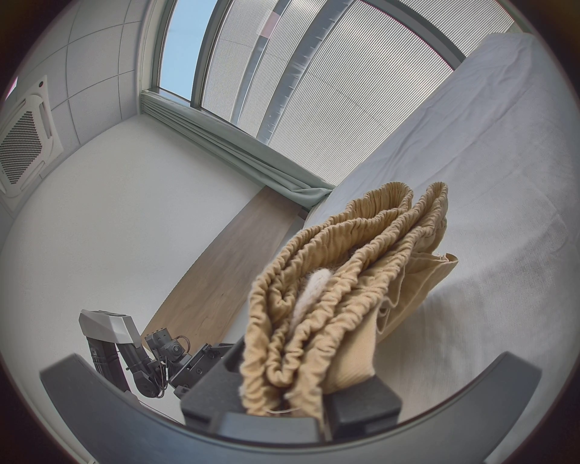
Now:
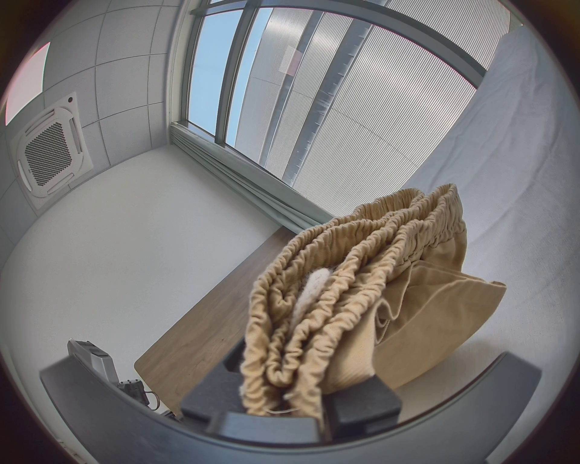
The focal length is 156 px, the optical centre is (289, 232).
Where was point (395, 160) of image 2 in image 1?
[370, 124]
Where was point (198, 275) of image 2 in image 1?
[188, 238]
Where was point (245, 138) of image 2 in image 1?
[223, 101]
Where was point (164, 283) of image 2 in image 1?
[156, 251]
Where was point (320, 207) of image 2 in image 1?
[301, 166]
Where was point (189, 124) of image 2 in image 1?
[161, 90]
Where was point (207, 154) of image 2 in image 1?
[184, 120]
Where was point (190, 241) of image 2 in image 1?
[175, 207]
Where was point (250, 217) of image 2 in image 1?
[232, 180]
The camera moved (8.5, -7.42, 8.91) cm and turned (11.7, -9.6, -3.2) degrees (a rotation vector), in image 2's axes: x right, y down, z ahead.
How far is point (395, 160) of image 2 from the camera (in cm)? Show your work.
In image 1: (370, 124)
Lens distortion: too large to triangulate
Depth by eye ≈ 76.0 cm
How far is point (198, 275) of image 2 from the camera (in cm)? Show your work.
In image 1: (188, 238)
Lens distortion: too large to triangulate
Depth by eye ≈ 91.6 cm
